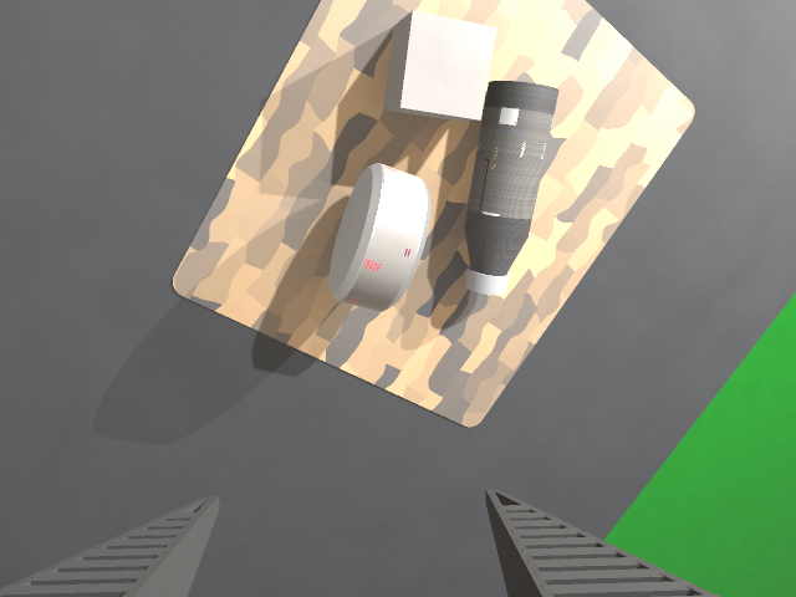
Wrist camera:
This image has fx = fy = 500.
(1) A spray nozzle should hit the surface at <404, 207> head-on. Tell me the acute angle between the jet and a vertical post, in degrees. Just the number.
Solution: 38
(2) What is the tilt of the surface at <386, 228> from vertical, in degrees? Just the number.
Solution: 72
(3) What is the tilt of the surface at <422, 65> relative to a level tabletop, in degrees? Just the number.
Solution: 0
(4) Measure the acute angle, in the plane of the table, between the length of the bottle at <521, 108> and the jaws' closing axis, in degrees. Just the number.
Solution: 82
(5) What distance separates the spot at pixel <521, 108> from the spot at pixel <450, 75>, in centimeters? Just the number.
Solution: 5
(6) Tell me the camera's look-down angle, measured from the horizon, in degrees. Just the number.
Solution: 67
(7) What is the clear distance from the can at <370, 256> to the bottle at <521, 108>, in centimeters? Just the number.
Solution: 4
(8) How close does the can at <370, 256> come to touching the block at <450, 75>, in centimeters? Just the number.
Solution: 3
